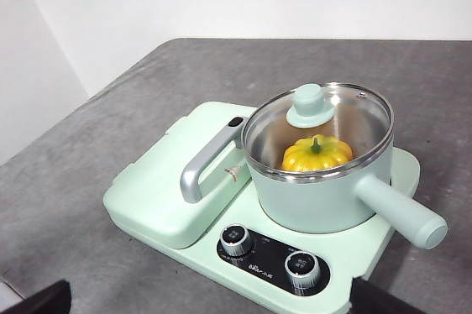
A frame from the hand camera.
If someone looks at this photo as it is, which side, left or right, should they search for the lid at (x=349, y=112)?
A. left
B. right
B
Relative to the lid, is a leftward gripper move in the camera view a move away from or toward it?
A. away from
B. toward
A
Which side of the image centre is crowded by the yellow pumpkin, right or left?
A. right
B. left
A
Which side of the yellow pumpkin is its far side from the gripper, left or right, as the camera sees it?
A. left
B. right
B
